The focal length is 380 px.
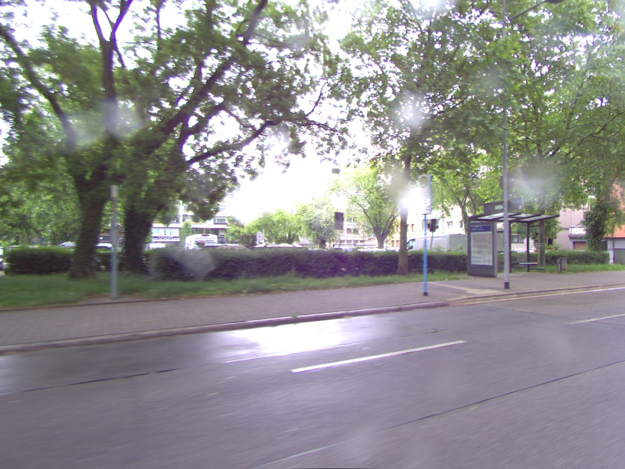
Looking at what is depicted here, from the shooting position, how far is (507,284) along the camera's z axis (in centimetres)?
1264

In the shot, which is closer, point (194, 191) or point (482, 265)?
point (482, 265)

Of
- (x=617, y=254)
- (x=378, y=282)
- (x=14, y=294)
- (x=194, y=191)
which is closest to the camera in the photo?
(x=14, y=294)

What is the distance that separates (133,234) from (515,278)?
1590cm

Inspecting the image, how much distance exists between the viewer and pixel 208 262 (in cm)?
1362

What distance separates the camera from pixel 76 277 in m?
13.0

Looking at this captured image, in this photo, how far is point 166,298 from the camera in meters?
9.87

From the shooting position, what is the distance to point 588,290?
41.0 feet

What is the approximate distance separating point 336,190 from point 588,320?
4337 centimetres

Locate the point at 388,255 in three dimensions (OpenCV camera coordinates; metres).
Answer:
(3.48, 0.90, 17.41)

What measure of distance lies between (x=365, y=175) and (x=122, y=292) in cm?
3874

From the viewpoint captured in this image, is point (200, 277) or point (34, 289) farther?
point (200, 277)

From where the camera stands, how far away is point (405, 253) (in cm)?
1806

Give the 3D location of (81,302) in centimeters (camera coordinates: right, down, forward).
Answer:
(-539, 153, 935)

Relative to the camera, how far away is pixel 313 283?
12450mm

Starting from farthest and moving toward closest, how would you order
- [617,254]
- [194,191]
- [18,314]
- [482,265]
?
[617,254] > [194,191] > [482,265] > [18,314]

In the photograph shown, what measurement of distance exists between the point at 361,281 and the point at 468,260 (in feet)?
22.7

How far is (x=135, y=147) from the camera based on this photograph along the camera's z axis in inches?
503

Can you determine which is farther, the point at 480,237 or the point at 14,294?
the point at 480,237

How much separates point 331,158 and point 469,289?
45.8 ft

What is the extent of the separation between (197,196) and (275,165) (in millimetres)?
7539

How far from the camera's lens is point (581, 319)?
7439 millimetres

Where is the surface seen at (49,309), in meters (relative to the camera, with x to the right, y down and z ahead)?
(-5.66, 1.56, 8.66)
